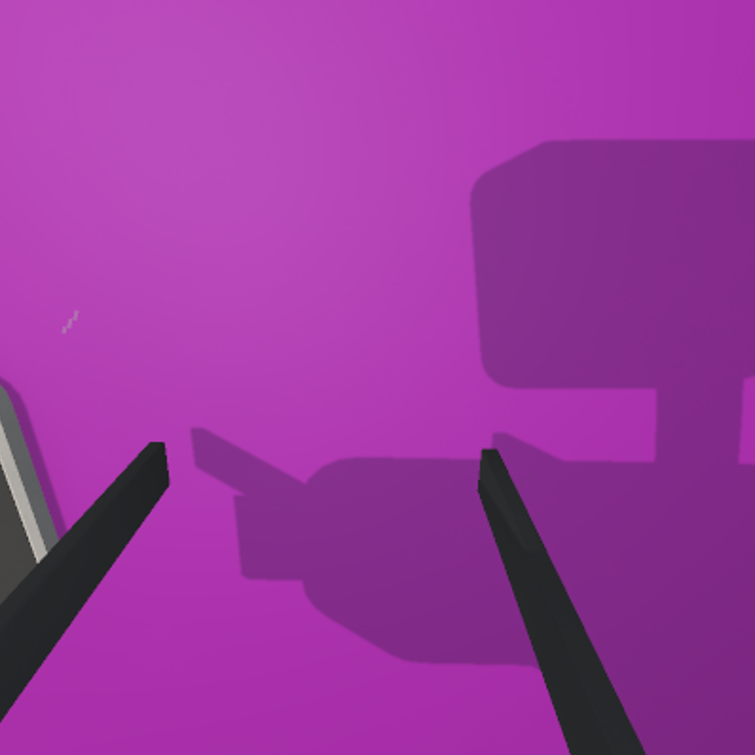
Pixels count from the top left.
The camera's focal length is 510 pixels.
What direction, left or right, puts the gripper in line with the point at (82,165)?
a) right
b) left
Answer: b) left
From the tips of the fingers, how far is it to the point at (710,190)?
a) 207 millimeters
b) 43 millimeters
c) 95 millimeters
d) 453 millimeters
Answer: c) 95 millimeters
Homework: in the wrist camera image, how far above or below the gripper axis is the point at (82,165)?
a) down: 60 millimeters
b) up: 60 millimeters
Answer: b) up: 60 millimeters
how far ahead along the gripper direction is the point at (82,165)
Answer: 10 millimeters.
